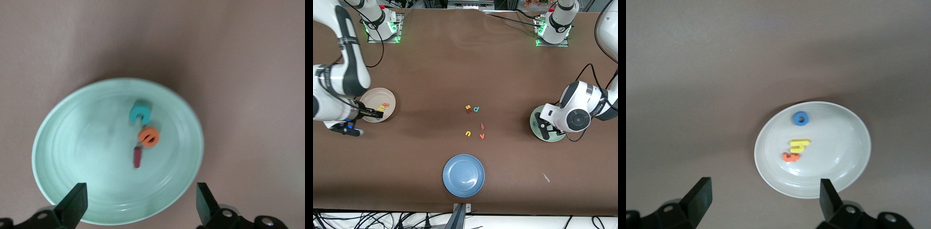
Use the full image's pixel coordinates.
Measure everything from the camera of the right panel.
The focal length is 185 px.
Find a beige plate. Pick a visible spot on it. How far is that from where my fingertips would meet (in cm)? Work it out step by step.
Where the fingertips would meet: at (767, 182), depth ≈ 16.4 cm
Beige plate: at (843, 160), depth ≈ 34.1 cm
Forward = object depth − fingertip depth = 34.1 − 16.4 = 17.7 cm
Right of the fingertips ≈ 12.9 cm
Down from the fingertips ≈ 2.4 cm
Distance = √(forward² + right² + down²) = √(17.7² + 12.9² + 2.4²) = 22.0 cm
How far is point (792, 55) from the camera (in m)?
0.275
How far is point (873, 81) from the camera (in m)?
0.290
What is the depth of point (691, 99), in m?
0.303
